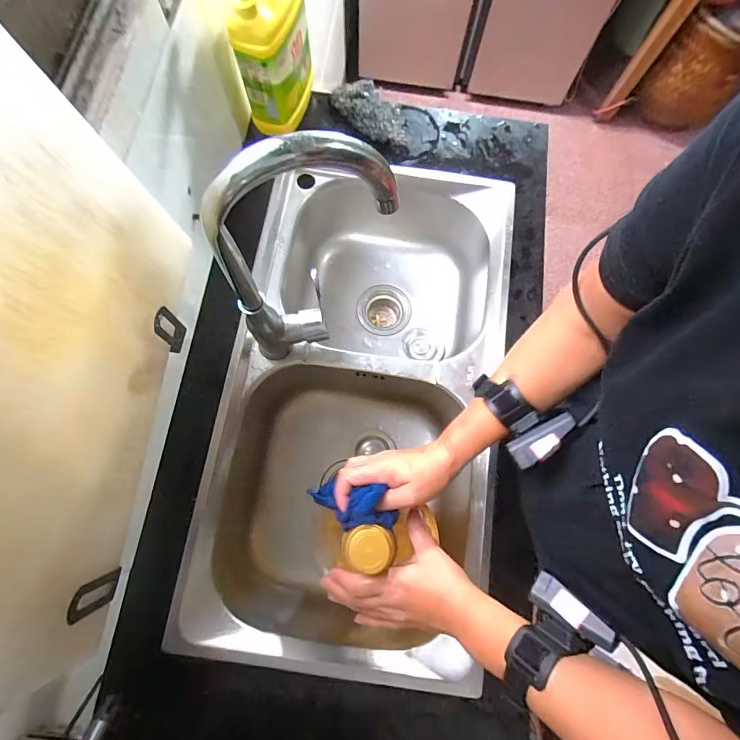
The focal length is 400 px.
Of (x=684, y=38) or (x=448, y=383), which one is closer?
(x=448, y=383)

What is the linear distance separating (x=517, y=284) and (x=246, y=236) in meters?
0.431

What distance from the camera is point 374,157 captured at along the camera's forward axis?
30.3cm

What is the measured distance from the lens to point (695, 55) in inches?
53.83

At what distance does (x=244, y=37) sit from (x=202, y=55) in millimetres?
59

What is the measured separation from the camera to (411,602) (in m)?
0.388

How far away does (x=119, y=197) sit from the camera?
360 mm

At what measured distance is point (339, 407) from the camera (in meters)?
0.730

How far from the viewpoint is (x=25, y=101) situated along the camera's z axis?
269 mm

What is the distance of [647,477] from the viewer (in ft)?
0.837

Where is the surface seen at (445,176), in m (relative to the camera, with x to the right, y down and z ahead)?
(0.126, -0.322, 0.661)

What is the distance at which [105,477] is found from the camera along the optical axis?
0.358m

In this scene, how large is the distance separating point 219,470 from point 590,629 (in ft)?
1.609

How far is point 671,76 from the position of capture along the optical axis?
1.495 metres

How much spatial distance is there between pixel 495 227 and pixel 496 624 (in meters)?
0.595

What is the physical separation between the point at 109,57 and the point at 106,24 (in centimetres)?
4.1

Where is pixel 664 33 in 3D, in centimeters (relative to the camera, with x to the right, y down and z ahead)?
(102.2, -116.4, 137.1)

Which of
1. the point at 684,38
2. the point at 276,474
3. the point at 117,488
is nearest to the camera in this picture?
the point at 117,488

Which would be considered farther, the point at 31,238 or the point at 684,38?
the point at 684,38

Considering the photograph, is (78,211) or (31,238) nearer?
(31,238)

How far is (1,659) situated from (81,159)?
0.376 m

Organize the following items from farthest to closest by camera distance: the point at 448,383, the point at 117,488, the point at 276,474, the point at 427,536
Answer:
the point at 276,474 → the point at 448,383 → the point at 427,536 → the point at 117,488

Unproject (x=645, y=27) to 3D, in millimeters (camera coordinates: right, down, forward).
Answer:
(1119, -1390, 1607)
